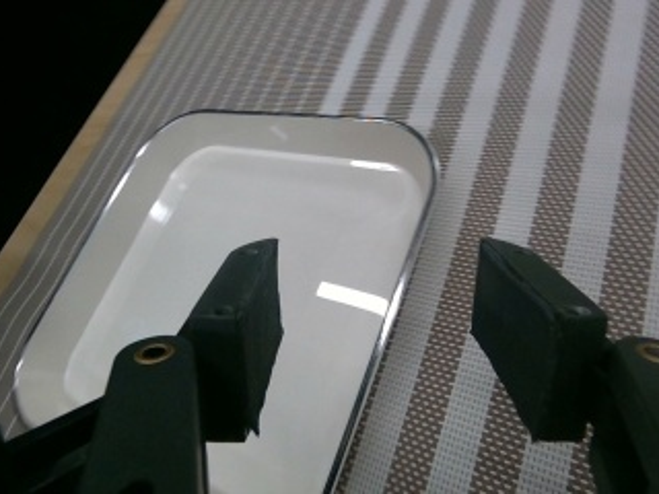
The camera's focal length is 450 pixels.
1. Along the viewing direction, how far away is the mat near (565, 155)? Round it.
That's 0.15 meters.
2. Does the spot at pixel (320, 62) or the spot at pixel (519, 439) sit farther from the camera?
My answer is the spot at pixel (320, 62).
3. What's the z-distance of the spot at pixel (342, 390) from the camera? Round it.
Around 0.15 meters.
